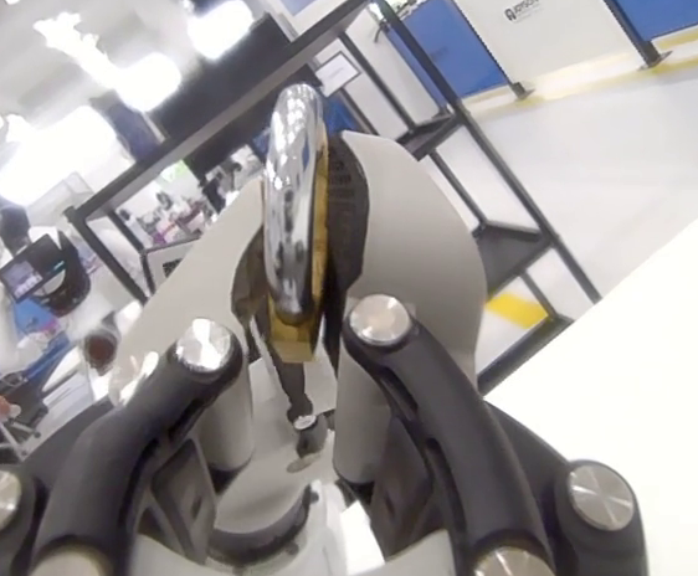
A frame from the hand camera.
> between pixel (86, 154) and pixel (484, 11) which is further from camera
I think pixel (86, 154).
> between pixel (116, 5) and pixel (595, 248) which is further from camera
I think pixel (116, 5).
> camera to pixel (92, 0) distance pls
The depth is 5.53 m.
